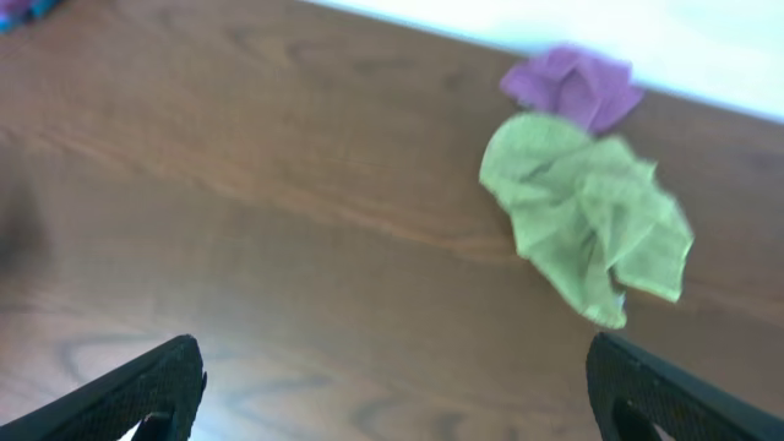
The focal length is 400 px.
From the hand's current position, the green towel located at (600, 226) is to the right.
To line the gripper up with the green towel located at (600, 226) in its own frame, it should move 0.244 metres to the right and 0.127 metres down.
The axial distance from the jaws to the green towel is 0.344 metres.
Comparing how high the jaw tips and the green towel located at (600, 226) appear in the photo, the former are lower.
